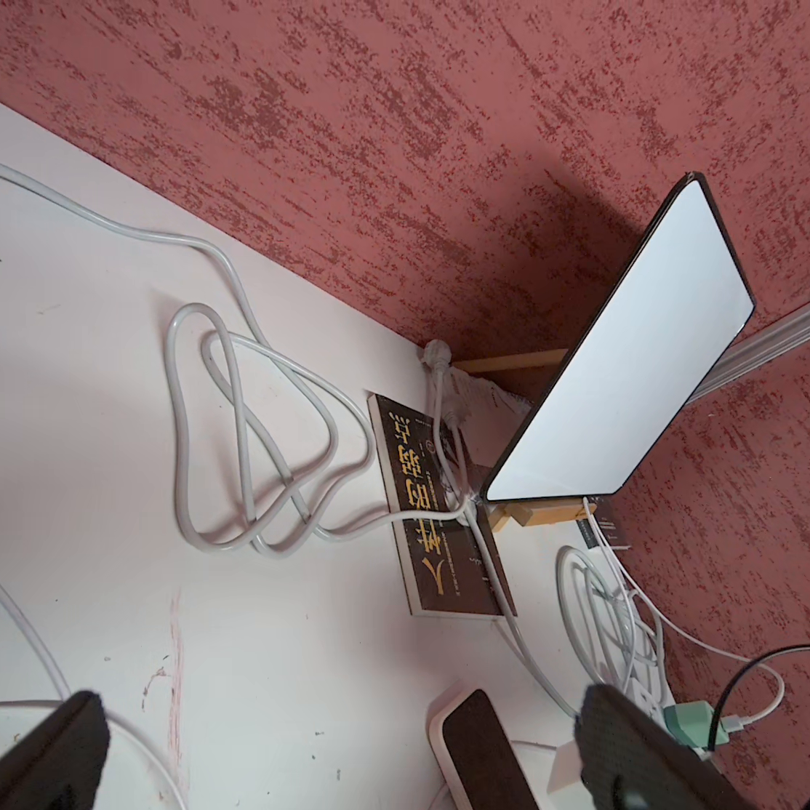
<question>does the gripper need to shift right to line up with the book at pixel <438, 550>
Return a boolean.</question>
<answer>true</answer>
<question>In the direction the gripper is pointing, how far off is the book at pixel <438, 550> (millimeters)? Digits only.</question>
<answer>291</answer>
